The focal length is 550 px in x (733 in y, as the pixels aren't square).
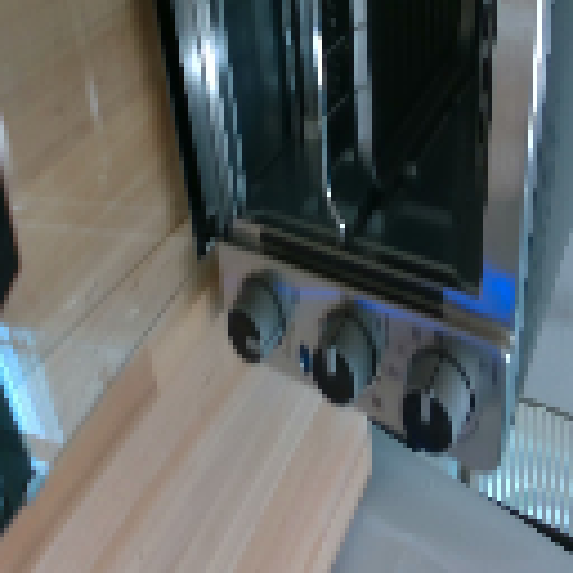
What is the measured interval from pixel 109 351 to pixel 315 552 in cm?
37.6

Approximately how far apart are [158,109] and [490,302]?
21.1 cm

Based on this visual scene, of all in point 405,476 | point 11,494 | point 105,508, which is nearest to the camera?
point 11,494

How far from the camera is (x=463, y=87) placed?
1.410 feet

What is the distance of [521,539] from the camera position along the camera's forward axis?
763 mm

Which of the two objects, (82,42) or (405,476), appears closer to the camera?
(82,42)

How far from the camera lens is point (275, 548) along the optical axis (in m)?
0.545

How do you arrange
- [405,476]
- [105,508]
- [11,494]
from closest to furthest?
1. [11,494]
2. [105,508]
3. [405,476]

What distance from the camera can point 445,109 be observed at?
41.2 centimetres

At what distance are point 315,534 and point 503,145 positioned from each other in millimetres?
446

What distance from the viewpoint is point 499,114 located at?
25.8 cm

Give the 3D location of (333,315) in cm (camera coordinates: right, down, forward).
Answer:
(2.8, 1.4, 33.5)

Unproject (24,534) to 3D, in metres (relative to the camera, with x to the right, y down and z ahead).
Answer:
(-0.144, 0.102, 0.305)

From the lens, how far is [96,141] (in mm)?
307

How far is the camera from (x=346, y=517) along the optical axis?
2.261ft

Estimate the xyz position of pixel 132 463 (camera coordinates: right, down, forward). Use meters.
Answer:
(-0.102, 0.088, 0.366)

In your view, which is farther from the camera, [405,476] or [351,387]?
[405,476]

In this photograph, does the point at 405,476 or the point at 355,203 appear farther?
the point at 405,476

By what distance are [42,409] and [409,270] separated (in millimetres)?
211

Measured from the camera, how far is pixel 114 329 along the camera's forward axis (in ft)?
1.102

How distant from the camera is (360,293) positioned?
0.324 meters

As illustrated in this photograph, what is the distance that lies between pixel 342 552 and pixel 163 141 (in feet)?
1.808

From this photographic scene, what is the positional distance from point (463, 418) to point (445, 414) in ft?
0.045
